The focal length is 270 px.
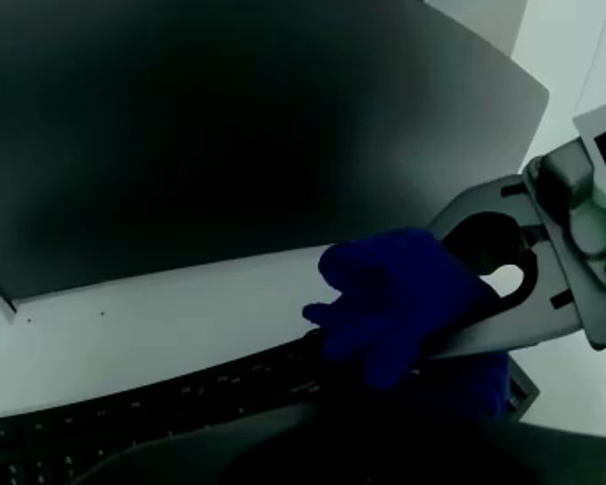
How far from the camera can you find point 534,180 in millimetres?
109

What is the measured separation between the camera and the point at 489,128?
0.896 ft

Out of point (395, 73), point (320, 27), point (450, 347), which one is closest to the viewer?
point (450, 347)

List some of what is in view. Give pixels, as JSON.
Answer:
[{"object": "keys", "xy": [75, 436]}]

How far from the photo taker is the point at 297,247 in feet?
0.941

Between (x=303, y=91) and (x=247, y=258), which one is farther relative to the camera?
(x=247, y=258)

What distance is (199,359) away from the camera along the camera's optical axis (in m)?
0.184

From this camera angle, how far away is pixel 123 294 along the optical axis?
0.223 m

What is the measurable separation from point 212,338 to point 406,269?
15.5 cm

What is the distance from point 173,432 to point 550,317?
20.2 cm

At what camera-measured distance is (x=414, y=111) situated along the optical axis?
0.755 feet

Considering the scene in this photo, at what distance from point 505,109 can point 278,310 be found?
14.20 inches

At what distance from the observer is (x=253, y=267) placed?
0.267 metres

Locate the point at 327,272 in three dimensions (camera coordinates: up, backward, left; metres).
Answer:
(-0.016, -0.146, -0.013)

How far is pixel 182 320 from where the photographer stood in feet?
0.687

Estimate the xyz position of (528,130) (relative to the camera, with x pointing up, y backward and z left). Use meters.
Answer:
(0.181, -0.299, -0.328)

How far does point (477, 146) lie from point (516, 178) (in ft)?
0.663

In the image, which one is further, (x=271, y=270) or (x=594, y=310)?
(x=271, y=270)
